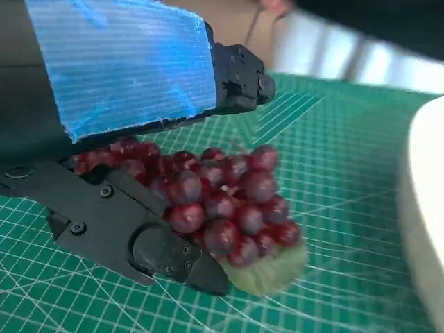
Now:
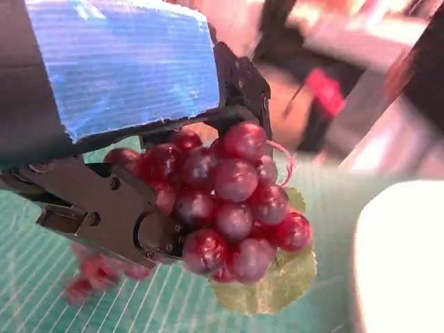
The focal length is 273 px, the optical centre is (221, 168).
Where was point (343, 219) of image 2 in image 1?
[402, 135]
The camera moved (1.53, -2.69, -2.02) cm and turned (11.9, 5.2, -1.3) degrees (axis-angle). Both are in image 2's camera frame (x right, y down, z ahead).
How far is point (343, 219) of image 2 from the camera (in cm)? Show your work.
In image 1: (402, 135)
Lens distortion: small
Corrected for the turn = (402, 135) rotated by (-11.9, -5.2, 1.3) degrees = (368, 196)
Disparity in x = 368 − 343 = 25 px
Pixels from centre = 368 − 221 = 147 px
Depth = (focal length × move right − pixels from centre × move ahead) ÷ disparity = (273 × 1.53 − 147 × (-2.02)) ÷ 25 = (417.69 − (-296.94)) ÷ 25 = 714.63 ÷ 25 = 28.6 cm
